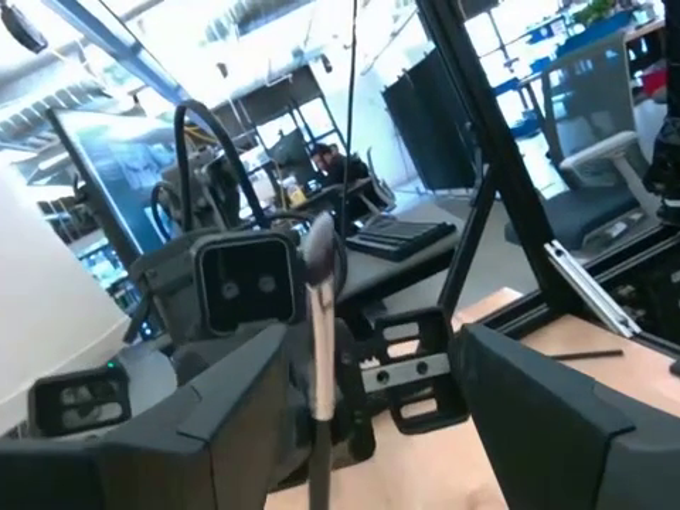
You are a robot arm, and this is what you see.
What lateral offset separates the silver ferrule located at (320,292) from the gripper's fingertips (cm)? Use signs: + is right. -1.1
